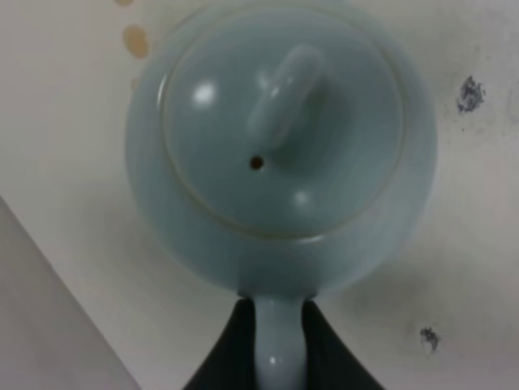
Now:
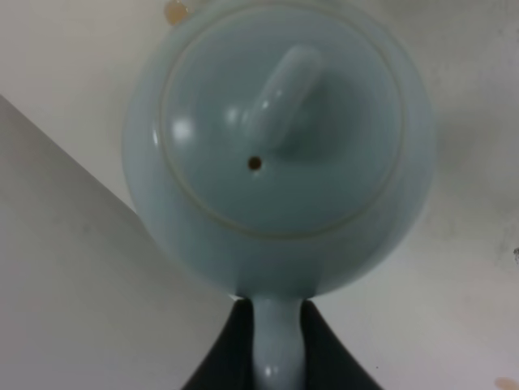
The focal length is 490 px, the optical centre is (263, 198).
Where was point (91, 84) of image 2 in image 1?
[31, 97]
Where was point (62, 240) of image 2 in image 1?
out of view
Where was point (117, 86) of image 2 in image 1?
[59, 104]
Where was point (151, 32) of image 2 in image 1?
[108, 55]
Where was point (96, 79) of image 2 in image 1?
[38, 93]
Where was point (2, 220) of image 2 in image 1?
out of view
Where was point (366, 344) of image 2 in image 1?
out of view
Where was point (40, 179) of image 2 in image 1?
out of view
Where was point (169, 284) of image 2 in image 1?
[55, 337]
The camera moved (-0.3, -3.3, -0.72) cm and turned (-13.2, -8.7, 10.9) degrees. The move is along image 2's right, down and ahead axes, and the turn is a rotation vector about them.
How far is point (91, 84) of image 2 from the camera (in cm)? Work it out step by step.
Match in image 1: (31, 97)
Lens distortion: small
With the camera's turn undone = (31, 97) rotated by (13.2, 8.7, -10.9) degrees = (79, 23)
Shift in y = 23 - 84 = -61 px
Pixels from centre = 23 - 198 = -175 px
Depth = (focal length * move down - pixels from centre * move ahead) / shift = (490 * (-3.3) - (-175) * (-0.72)) / (-61) = (-1617 - 126) / (-61) = -1743 / (-61) = 28.6 cm
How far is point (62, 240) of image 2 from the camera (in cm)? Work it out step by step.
Match in image 1: out of view, so can't triangulate
Depth by eye ~ 36.1 cm
